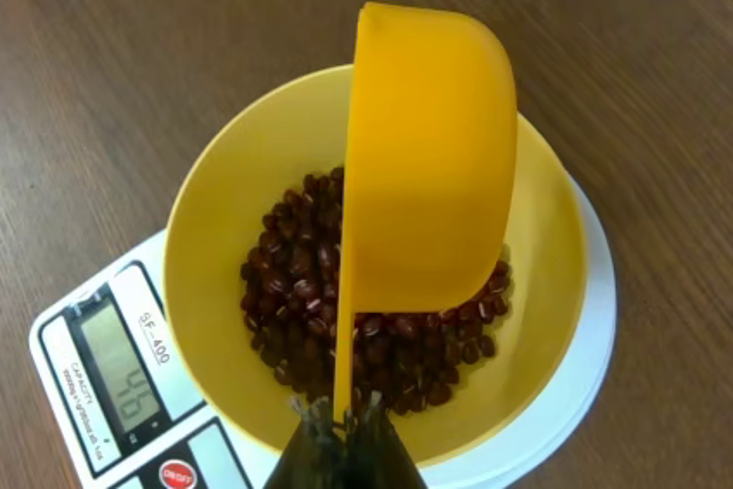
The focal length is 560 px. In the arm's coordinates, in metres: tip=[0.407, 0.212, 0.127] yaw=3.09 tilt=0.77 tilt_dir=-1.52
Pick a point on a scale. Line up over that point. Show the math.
Scale: at (172, 467)
Where the gripper would land: (386, 424)
Gap right in the image ≈ -0.079 m
Gap up in the image ≈ -0.015 m
Image right, in the arm's axes = (cos(yaw), sin(yaw)) = (cos(3.09), sin(3.09)) = (-0.999, 0.052)
Image up, in the arm's axes = (-sin(yaw), cos(yaw)) = (-0.052, -0.999)
Move = gap right × image right + gap up × image up = -0.079 × (-0.999, 0.052) + (-0.015) × (-0.052, -0.999) = (0.080, 0.011) m
Target = tip + move = (0.407, 0.212) + (0.080, 0.011) = (0.487, 0.223) m
Length of the move = √(0.080² + 0.011²) = 0.081 m
Lined up before the move (within 0.02 m)? 0.081 ≥ 0.02, so no
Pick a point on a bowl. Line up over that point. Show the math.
Bowl: at (279, 144)
Where the gripper would land: (386, 424)
Gap right in the image ≈ -0.033 m
Gap up in the image ≈ 0.090 m
Image right, in the arm's axes = (cos(yaw), sin(yaw)) = (cos(3.09), sin(3.09)) = (-0.999, 0.052)
Image up, in the arm's axes = (-sin(yaw), cos(yaw)) = (-0.052, -0.999)
Move = gap right × image right + gap up × image up = -0.033 × (-0.999, 0.052) + 0.090 × (-0.052, -0.999) = (0.028, -0.092) m
Target = tip + move = (0.407, 0.212) + (0.028, -0.092) = (0.435, 0.120) m
Length of the move = √(0.028² + (-0.092)²) = 0.096 m
Lined up before the move (within 0.02 m)? 0.096 ≥ 0.02, so no
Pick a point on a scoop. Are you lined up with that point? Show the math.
Scoop: at (433, 87)
Where the gripper would land: (386, 424)
Gap right in the image ≈ 0.016 m
Gap up in the image ≈ 0.064 m
Image right, in the arm's axes = (cos(yaw), sin(yaw)) = (cos(3.09), sin(3.09)) = (-0.999, 0.052)
Image up, in the arm's axes = (-sin(yaw), cos(yaw)) = (-0.052, -0.999)
Move = gap right × image right + gap up × image up = 0.016 × (-0.999, 0.052) + 0.064 × (-0.052, -0.999) = (-0.019, -0.063) m
Target = tip + move = (0.407, 0.212) + (-0.019, -0.063) = (0.388, 0.149) m
Length of the move = √((-0.019)² + (-0.063)²) = 0.066 m
Lined up (within 0.02 m)? 0.066 ≥ 0.02, so no
